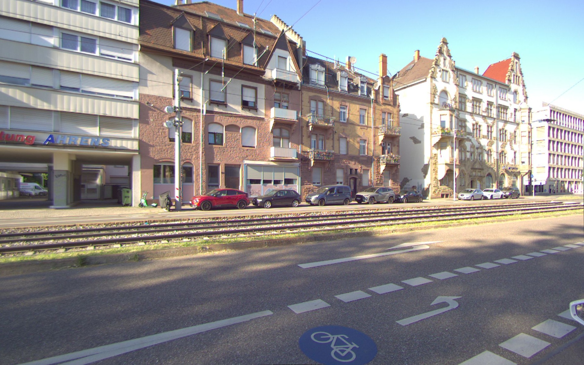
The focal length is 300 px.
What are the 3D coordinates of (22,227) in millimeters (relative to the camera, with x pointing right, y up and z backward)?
(-9675, -1480, -10670)

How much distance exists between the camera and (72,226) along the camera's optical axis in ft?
36.2

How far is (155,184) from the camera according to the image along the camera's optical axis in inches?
940

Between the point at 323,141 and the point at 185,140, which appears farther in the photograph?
the point at 323,141

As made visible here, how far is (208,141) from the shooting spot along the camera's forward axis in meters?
26.0

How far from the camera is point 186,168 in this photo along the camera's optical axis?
25.5 meters

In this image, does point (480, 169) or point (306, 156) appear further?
point (480, 169)

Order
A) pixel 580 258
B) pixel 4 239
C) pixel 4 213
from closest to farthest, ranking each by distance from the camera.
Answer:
1. pixel 580 258
2. pixel 4 239
3. pixel 4 213

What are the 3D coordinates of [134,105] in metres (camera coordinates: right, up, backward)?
(-12.15, 5.80, -22.83)

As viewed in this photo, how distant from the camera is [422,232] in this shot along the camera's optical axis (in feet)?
29.8

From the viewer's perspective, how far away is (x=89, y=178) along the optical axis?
36.6 meters

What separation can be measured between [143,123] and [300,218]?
16249 mm

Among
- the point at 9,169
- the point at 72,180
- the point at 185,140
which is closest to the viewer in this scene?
the point at 185,140

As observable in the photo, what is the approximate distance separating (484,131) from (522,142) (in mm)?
11423

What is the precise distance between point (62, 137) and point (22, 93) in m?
3.36

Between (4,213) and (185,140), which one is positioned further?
(185,140)

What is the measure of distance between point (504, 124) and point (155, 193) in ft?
184

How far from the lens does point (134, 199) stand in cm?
2297

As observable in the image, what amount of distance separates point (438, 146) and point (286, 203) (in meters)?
27.1

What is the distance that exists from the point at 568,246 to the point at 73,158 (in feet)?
110

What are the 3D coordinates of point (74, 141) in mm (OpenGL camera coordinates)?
(-15368, 2889, -20906)

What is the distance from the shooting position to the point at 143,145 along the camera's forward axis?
23167mm

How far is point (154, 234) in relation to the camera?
942 centimetres
